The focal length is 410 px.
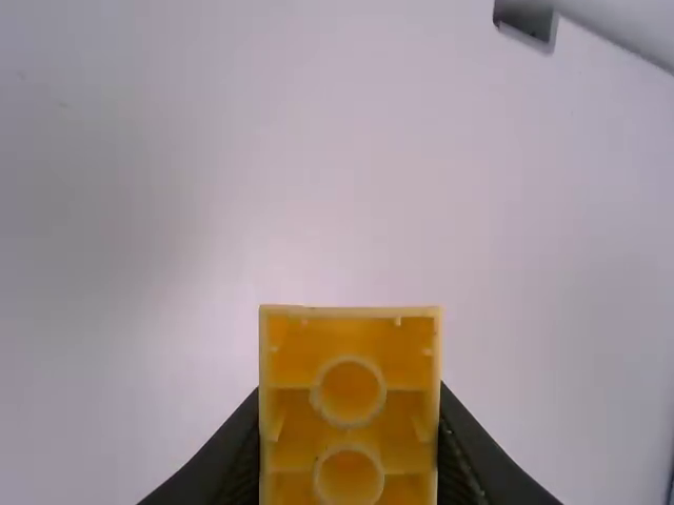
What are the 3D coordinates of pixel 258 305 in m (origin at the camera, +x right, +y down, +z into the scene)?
(-0.048, 0.027, 0.225)

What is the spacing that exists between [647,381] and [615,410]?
6.2cm

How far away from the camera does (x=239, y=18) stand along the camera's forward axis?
0.203 meters

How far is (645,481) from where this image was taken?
47.3cm

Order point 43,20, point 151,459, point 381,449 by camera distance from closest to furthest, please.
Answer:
point 381,449 → point 43,20 → point 151,459

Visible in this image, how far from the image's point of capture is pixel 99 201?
0.183 m

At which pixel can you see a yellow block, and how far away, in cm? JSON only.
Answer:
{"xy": [350, 416], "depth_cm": 6.6}

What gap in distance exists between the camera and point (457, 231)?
289 mm

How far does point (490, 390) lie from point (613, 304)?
6.84 inches

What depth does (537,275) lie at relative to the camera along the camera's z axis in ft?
1.105

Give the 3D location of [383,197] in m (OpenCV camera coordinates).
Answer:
(0.023, -0.037, 0.256)

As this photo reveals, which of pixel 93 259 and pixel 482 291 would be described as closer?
pixel 93 259

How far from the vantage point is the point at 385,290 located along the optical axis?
0.868ft

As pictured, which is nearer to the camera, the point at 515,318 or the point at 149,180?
the point at 149,180

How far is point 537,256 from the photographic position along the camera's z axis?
33.4cm

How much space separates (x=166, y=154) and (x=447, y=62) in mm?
185

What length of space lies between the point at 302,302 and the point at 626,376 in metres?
0.382

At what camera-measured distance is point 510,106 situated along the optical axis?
0.983 ft
